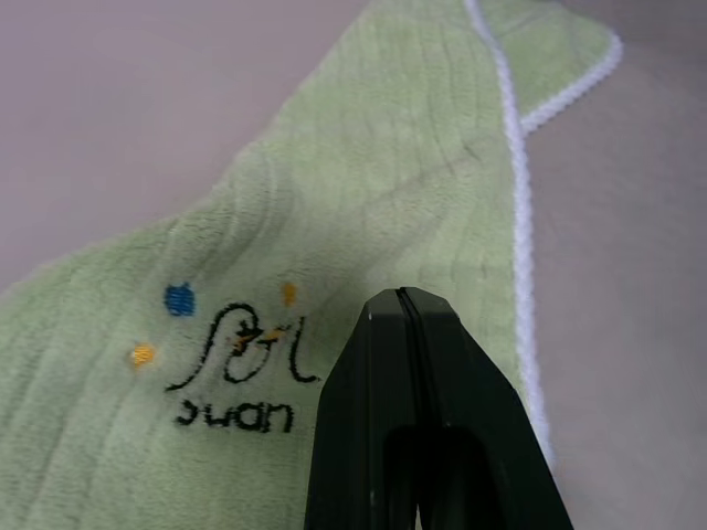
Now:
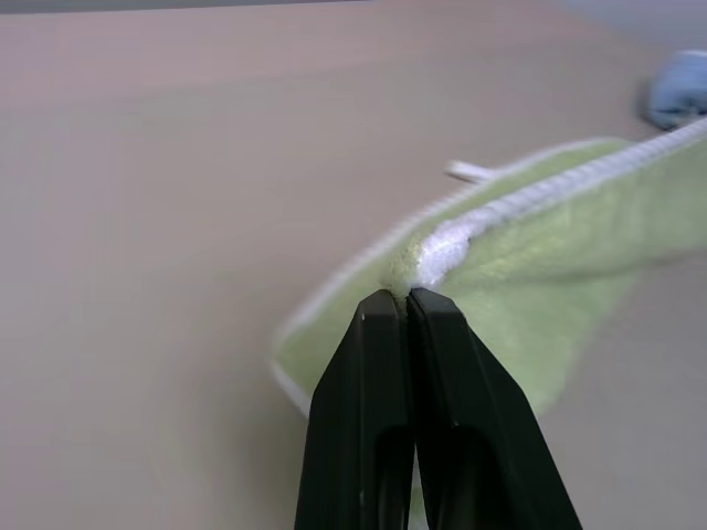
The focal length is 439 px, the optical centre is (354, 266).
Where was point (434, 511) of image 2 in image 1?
on the gripper
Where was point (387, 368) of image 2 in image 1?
on the gripper
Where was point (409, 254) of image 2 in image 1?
moved
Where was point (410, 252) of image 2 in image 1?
moved
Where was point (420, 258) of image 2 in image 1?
moved
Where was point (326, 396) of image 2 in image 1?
on the gripper
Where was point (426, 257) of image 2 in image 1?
moved
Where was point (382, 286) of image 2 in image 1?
moved
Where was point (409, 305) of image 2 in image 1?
on the gripper
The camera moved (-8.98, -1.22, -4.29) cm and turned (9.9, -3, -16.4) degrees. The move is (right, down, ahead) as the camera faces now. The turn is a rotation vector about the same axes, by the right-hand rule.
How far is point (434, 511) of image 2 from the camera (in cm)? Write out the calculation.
Match in image 1: it moves with the camera, so can't triangulate
Depth by eye ≈ 6.9 cm
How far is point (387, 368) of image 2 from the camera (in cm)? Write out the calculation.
Match in image 1: it moves with the camera, so can't triangulate
Depth by eye ≈ 6.7 cm
